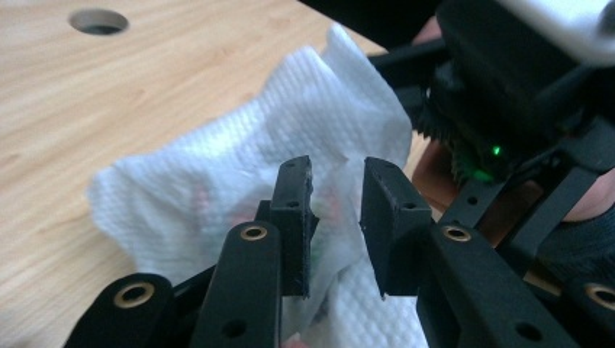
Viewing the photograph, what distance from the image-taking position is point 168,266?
0.146 metres

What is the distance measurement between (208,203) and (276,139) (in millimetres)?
38

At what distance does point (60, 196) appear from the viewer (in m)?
0.192

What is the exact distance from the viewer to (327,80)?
0.117 metres

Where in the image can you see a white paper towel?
(240,174)

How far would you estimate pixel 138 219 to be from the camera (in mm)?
140

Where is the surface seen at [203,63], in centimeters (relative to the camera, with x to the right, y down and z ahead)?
(-10.3, -11.0, 31.0)

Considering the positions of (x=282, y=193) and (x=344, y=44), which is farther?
(x=344, y=44)

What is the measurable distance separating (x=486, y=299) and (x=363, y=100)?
82mm

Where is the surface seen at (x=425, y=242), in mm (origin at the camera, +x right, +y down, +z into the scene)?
(27, 16, 72)

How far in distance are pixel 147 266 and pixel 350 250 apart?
10.1cm

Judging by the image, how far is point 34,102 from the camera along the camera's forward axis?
0.230 metres

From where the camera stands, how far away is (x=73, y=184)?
7.83 inches

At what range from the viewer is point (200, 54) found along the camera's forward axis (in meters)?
0.317

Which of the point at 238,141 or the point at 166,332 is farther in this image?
the point at 238,141

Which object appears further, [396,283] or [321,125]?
[321,125]

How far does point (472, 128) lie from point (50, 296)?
0.215 metres

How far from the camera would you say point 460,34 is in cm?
10.5
